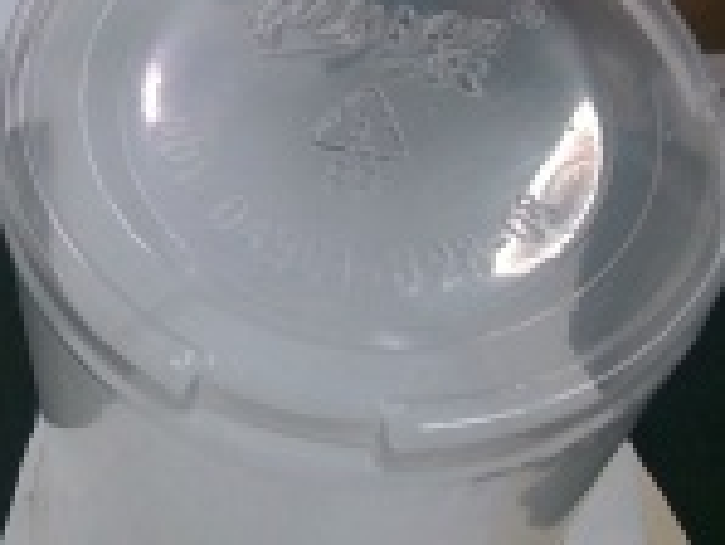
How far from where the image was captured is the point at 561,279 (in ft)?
0.25

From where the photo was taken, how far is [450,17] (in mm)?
86

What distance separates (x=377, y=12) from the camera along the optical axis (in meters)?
0.09

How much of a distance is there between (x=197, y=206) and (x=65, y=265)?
0.01 m

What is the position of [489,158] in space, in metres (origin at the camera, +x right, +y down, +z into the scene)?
(0.009, -0.009, 0.080)

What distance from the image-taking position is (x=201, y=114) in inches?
3.12

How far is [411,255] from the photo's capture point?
0.08 metres

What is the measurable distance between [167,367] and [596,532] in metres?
0.26

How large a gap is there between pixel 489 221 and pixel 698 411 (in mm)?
30

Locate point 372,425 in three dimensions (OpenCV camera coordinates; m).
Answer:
(0.000, 0.010, 0.071)

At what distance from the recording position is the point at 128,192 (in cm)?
7.6

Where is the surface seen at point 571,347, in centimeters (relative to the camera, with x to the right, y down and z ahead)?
(1.4, 0.5, 7.5)

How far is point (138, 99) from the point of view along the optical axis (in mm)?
79

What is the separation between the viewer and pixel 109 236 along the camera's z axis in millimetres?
74

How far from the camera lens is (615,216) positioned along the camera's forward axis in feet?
0.26

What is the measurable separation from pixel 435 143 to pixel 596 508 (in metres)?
0.25
